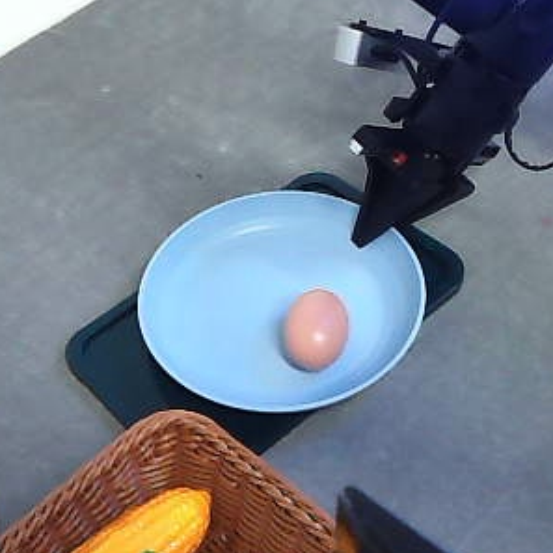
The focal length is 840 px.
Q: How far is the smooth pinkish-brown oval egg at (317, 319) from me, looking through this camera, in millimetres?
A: 589 millimetres
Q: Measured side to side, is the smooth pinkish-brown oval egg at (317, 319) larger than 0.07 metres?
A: no
